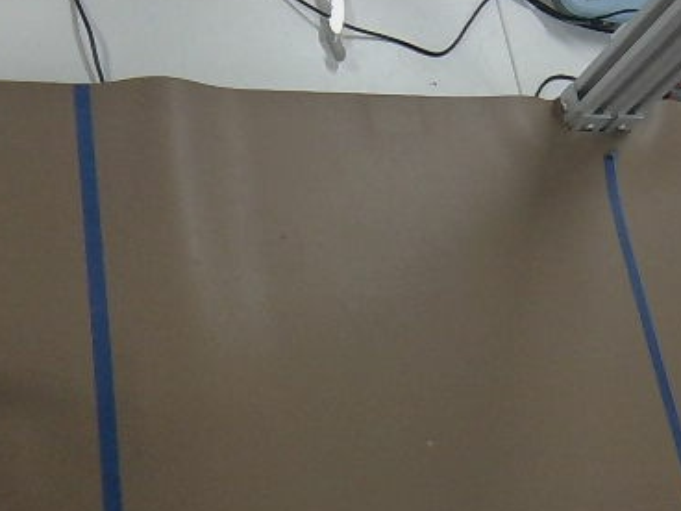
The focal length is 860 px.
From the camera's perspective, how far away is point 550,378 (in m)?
0.609

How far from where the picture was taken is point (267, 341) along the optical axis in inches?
21.77

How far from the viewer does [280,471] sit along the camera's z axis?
0.525m

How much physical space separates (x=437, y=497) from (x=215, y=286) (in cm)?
19.8

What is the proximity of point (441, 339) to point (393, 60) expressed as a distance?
32.6 centimetres

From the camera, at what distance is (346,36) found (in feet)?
2.648

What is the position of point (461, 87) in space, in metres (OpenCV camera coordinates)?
(0.116, -0.159, 0.825)

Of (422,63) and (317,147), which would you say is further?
(422,63)

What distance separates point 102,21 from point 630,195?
0.450 metres

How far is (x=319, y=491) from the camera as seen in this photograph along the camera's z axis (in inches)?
20.75

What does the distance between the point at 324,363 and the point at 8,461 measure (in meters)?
0.192

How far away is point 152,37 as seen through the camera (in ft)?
2.412

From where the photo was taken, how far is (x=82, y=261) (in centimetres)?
53.5

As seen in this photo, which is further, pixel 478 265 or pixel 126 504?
pixel 478 265

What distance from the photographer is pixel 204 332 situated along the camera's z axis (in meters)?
0.542

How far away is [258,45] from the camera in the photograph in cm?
77.0

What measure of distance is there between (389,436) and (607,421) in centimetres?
17.5

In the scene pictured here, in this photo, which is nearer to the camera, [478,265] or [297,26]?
[478,265]

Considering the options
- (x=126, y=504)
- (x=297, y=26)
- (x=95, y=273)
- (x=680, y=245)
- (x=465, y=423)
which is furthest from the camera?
(x=297, y=26)

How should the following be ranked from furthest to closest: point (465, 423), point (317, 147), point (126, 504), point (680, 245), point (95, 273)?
1. point (680, 245)
2. point (317, 147)
3. point (465, 423)
4. point (95, 273)
5. point (126, 504)

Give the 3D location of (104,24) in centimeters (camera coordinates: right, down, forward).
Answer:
(-18.7, -18.3, 72.4)

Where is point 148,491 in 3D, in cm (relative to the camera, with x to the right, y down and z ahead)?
(-10.9, 13.5, 49.7)

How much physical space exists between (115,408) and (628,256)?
40.7 cm
